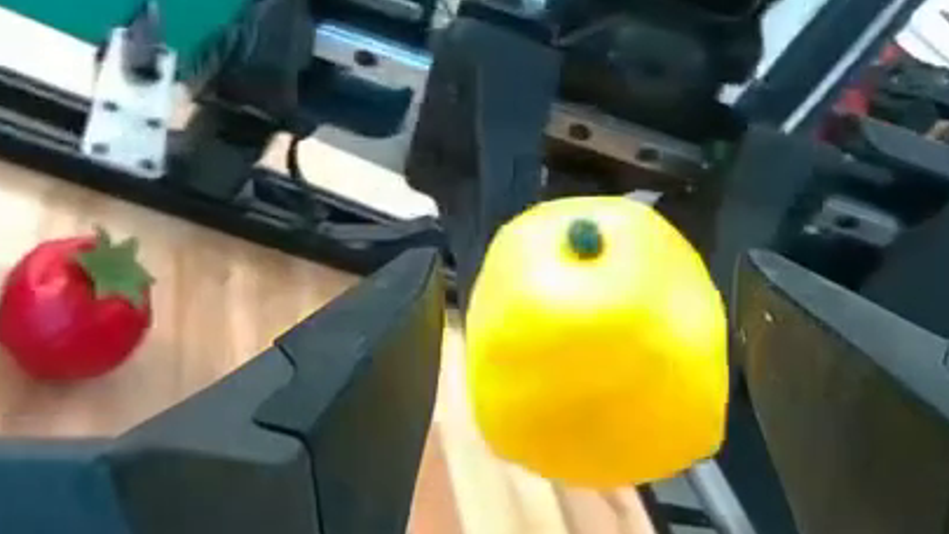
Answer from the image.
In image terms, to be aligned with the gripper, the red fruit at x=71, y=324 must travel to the right.
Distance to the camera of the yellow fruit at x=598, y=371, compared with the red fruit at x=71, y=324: closer.
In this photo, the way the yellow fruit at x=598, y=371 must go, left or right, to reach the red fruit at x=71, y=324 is left.
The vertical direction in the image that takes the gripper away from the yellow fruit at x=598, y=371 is up.
